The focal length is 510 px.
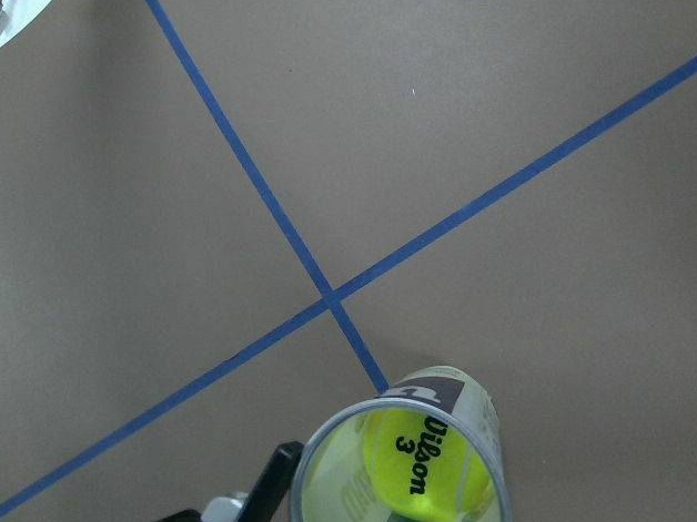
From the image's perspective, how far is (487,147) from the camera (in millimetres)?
392

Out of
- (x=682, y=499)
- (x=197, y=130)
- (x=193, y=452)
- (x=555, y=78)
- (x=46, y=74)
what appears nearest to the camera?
(x=682, y=499)

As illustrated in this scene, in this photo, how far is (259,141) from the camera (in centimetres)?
43.6

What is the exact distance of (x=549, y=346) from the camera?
366 mm

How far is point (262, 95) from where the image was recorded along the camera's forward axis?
44.0 centimetres

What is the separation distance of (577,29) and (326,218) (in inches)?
9.42

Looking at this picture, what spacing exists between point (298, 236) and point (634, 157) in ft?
0.845

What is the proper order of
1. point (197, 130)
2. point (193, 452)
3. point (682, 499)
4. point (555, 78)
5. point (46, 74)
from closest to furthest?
point (682, 499)
point (555, 78)
point (193, 452)
point (197, 130)
point (46, 74)

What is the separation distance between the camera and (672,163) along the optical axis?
36.1cm

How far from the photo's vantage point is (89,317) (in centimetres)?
45.4

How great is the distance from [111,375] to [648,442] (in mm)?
420

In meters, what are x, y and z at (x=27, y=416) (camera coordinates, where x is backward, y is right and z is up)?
(-0.458, -0.289, -0.140)

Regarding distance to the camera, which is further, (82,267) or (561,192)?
(82,267)

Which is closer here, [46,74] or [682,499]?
[682,499]

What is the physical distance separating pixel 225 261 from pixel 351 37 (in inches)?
8.47

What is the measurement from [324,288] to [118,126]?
0.249 m

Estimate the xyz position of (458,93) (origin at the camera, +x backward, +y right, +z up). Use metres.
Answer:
(-0.401, 0.087, 0.132)

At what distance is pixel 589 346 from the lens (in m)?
0.360

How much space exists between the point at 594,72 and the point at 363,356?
10.81 inches

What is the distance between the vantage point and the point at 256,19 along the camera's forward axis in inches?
17.67

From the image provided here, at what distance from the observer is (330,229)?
16.25 inches

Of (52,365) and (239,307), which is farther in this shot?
(52,365)

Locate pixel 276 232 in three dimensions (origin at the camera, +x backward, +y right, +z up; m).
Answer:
(-0.423, -0.059, 0.024)
